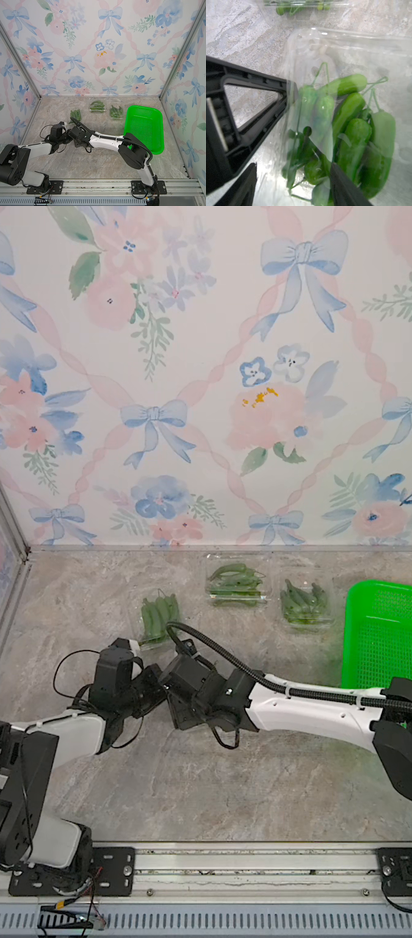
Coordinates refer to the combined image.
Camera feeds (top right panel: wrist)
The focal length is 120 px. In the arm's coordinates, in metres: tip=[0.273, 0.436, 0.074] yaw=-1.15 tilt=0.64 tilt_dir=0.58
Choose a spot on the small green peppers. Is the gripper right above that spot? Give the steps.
Small green peppers: at (351, 135)
Where the gripper would land: (301, 152)
Offset right in the picture ≈ 0.053 m
Offset up in the picture ≈ 0.023 m
Picture right, in the arm's axes = (cos(yaw), sin(yaw)) = (cos(-1.15), sin(-1.15)) = (0.408, -0.913)
Picture up, in the arm's axes = (-sin(yaw), cos(yaw)) = (0.913, 0.408)
Move = offset right * picture right + offset up * picture up = 0.053 * (0.408, -0.913) + 0.023 * (0.913, 0.408) = (0.043, -0.039) m
New position = tip + move = (0.273, 0.436) + (0.043, -0.039) = (0.316, 0.397) m
Length of the move = sqrt(0.043^2 + (-0.039)^2) = 0.058 m
Lined up (within 0.02 m)? 0.058 >= 0.02, so no
